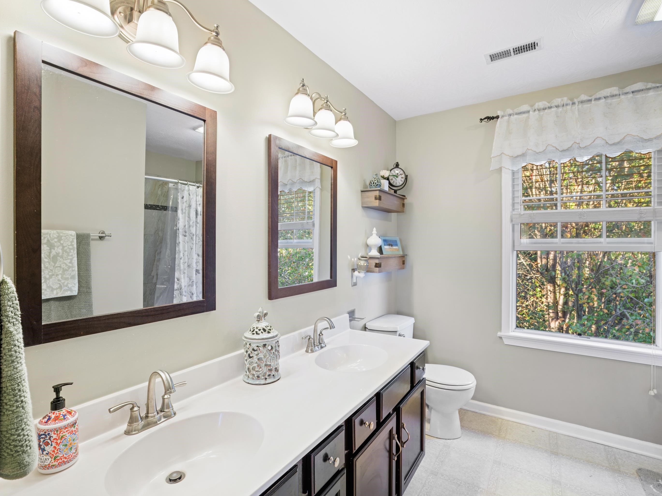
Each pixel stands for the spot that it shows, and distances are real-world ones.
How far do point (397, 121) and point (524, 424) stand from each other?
261 cm

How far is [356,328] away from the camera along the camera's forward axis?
2.48 meters

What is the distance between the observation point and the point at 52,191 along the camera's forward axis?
3.15 ft

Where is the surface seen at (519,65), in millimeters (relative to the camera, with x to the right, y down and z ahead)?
(1172, -1137, 2238)

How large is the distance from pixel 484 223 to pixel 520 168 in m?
0.46

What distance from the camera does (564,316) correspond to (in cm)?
261

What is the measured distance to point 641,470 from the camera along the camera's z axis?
7.03 ft

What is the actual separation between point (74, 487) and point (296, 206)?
55.0 inches

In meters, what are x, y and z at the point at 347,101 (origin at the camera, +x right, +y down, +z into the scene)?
(0.11, -0.99, 2.38)

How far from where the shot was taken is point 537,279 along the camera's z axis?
8.82 ft

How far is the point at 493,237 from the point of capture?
2.74 meters

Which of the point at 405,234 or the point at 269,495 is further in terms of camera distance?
the point at 405,234

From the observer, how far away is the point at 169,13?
107cm

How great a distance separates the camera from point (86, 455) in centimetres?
94

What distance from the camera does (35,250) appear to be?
92 centimetres

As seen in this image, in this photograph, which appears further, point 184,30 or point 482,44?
point 482,44

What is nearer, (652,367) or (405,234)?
(652,367)

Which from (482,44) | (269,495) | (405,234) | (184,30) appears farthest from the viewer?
(405,234)

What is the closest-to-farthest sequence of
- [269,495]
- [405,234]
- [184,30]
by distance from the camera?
[269,495] → [184,30] → [405,234]

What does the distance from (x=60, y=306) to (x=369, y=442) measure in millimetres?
1182

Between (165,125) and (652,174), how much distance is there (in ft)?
9.30

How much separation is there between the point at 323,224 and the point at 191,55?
108 cm

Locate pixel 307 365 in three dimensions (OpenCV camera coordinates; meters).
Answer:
(-0.11, 0.55, 1.64)
